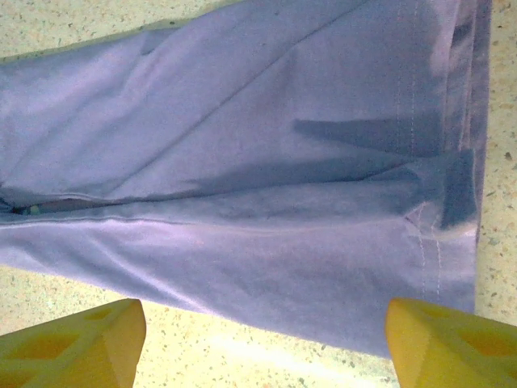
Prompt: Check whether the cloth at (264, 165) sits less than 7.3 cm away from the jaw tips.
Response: Nope.

